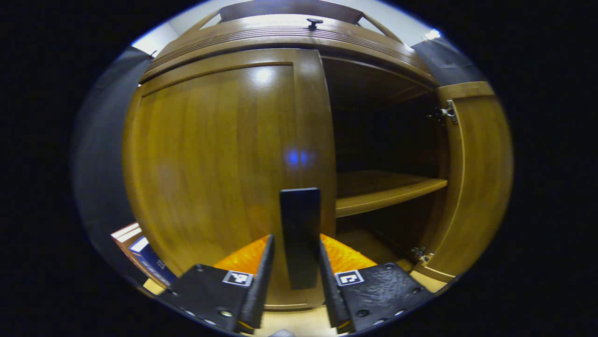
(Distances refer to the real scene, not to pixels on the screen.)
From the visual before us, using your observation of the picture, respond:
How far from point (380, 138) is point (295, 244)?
0.414 m

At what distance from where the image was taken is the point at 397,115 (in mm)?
291

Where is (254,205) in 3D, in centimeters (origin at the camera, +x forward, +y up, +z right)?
(12.6, -3.6, -3.8)

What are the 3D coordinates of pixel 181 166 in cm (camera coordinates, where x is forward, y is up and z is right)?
(11.2, 0.4, -11.0)

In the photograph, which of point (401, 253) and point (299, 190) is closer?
point (299, 190)

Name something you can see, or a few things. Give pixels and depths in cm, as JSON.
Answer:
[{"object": "shelf", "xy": [387, 192], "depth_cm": 17.4}]

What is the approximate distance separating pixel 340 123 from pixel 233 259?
19.54 inches

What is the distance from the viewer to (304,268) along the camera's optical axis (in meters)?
0.111

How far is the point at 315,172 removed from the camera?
0.420 feet

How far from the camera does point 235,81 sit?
111mm

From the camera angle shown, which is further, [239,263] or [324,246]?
[324,246]

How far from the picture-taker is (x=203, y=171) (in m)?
0.116

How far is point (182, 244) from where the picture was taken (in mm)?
119

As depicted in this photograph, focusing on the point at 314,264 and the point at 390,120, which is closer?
the point at 314,264

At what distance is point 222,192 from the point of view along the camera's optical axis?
0.397 ft

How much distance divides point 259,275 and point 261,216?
0.066m

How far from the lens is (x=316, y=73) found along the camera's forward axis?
0.120 m
